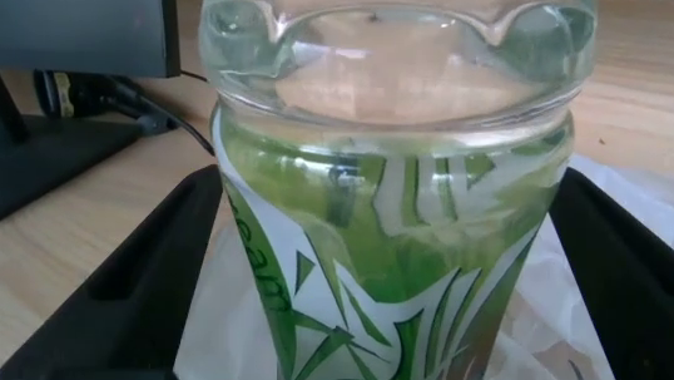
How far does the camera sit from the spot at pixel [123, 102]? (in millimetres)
500 mm
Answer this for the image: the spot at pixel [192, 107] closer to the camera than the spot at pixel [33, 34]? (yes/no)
no
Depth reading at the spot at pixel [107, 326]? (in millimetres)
70 mm
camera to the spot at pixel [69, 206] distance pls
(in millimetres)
353 mm
